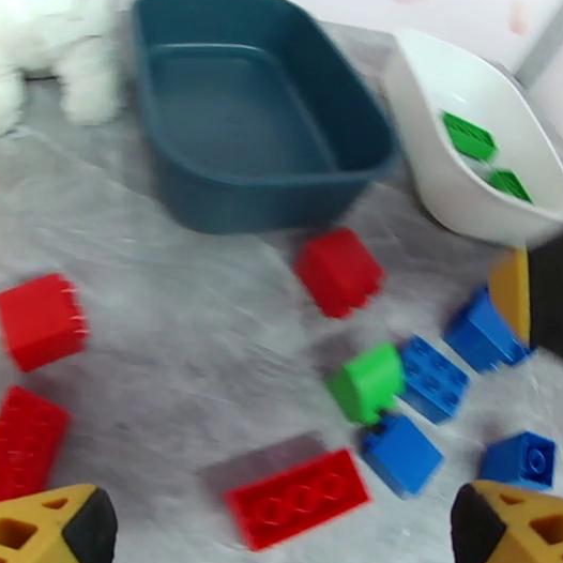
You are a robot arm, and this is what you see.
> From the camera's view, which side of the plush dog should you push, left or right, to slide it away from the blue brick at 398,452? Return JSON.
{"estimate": "right"}
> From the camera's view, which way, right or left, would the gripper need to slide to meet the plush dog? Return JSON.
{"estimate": "left"}
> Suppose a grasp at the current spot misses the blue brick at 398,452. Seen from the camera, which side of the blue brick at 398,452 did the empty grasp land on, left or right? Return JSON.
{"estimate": "left"}
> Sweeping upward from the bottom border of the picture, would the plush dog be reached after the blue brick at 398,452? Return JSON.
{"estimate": "yes"}
